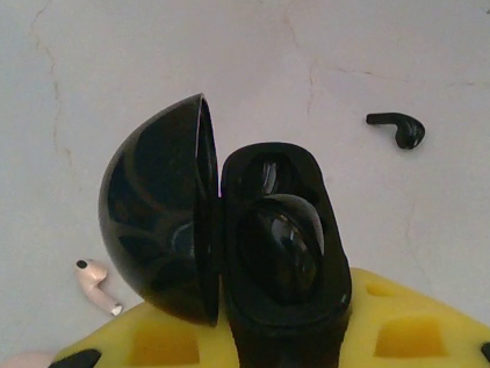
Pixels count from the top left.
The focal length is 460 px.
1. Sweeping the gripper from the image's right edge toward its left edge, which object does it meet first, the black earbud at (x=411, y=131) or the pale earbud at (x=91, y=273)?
the black earbud
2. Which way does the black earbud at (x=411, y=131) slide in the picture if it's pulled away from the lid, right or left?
right
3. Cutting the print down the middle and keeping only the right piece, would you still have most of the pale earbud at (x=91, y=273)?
no
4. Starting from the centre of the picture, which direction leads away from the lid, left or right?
right
